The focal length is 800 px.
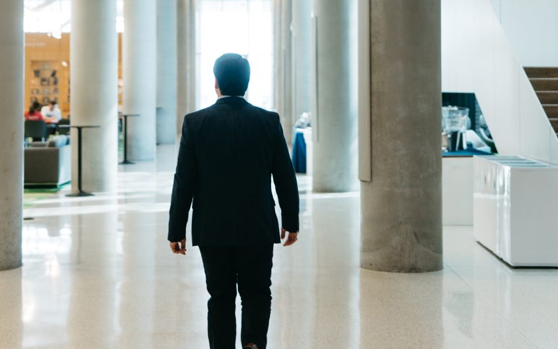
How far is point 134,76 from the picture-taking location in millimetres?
19707

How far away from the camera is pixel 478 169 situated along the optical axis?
8.06 metres

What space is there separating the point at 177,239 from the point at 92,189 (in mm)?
9915

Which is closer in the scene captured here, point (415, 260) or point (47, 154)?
point (415, 260)

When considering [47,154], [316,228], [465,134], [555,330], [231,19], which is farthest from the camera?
[231,19]

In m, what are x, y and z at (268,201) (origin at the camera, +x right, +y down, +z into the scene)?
(-0.05, 0.12, 3.55)

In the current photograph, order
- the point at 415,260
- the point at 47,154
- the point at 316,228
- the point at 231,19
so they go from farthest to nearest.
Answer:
1. the point at 231,19
2. the point at 47,154
3. the point at 316,228
4. the point at 415,260

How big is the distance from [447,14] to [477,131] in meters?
2.08

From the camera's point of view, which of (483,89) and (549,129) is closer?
(549,129)

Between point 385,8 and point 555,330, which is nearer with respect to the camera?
point 555,330

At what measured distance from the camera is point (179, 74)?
3659 centimetres

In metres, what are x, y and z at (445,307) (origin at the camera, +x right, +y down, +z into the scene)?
(1.11, 0.89, 5.32)

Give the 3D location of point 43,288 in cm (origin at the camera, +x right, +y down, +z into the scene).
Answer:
(-175, 84, 598)

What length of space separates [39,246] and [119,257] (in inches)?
42.9

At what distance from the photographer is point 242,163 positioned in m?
3.51

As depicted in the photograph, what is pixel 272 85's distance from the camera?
153 ft

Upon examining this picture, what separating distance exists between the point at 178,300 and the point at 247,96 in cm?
4222

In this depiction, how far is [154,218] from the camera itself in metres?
10.1

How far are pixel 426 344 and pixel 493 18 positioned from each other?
6.10 meters

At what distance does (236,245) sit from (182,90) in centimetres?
3380

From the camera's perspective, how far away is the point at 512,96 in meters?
8.63

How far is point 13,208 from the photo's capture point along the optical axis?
675 cm

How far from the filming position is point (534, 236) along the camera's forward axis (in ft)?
22.1
